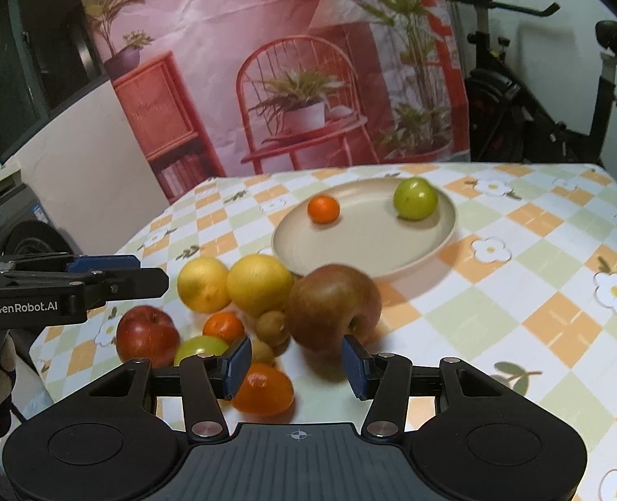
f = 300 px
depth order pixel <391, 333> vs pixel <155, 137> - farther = Pixel <155, 137>.
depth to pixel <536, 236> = 0.240 m.
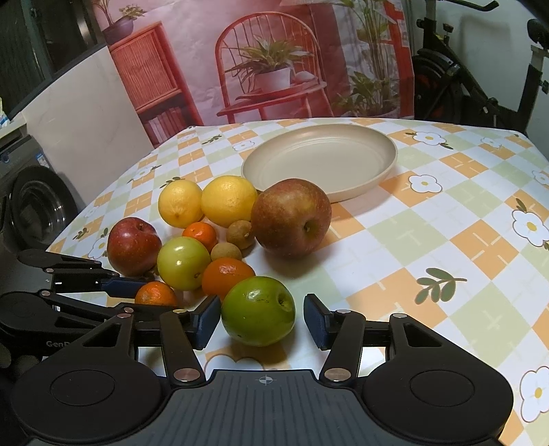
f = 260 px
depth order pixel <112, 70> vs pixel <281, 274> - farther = Pixel <112, 70>.
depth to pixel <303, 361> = 0.154 m.
